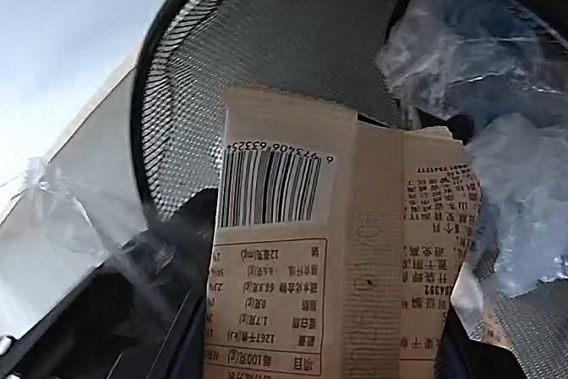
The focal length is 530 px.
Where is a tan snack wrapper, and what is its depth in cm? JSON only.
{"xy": [323, 303], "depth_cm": 10.8}
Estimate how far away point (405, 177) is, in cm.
11.6
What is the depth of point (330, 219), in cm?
11.3
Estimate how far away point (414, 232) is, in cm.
11.1
